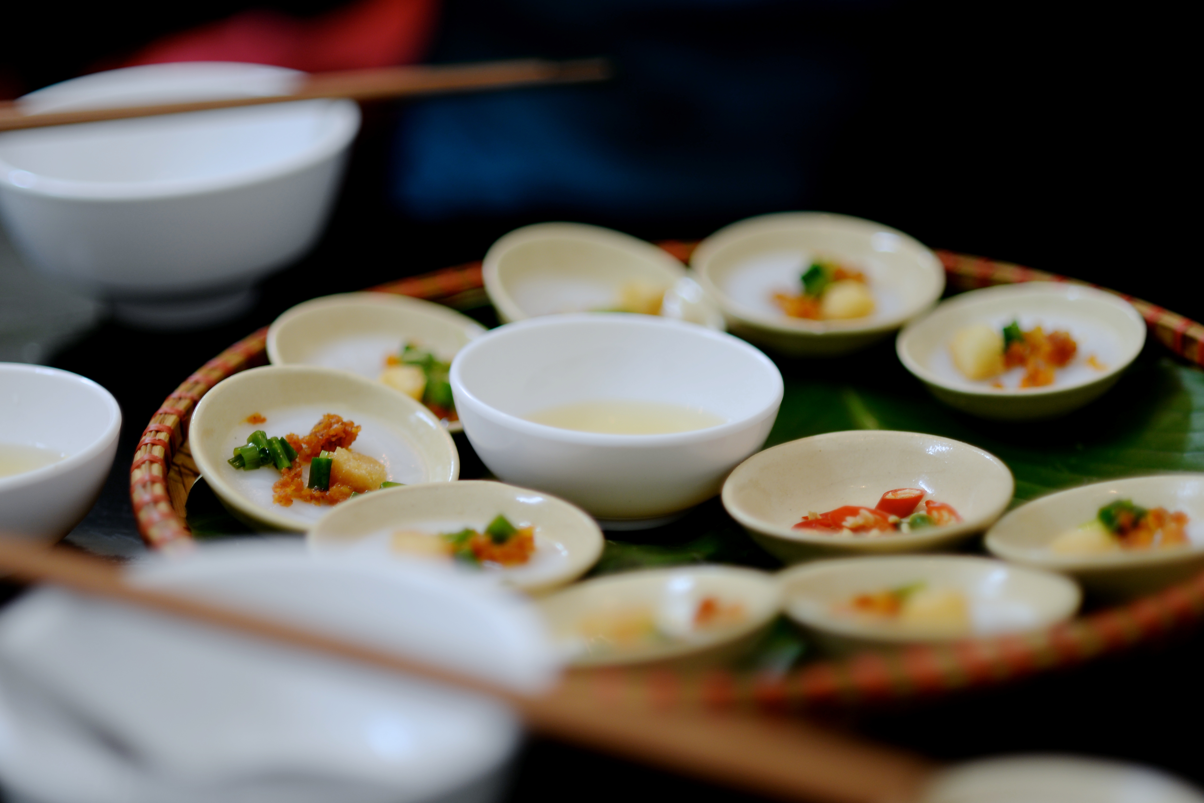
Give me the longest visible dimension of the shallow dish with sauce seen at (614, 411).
Probably 0.092 meters.
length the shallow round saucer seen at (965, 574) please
That's around 0.069 meters.
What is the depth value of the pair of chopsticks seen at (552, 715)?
Approximately 0.323 meters.
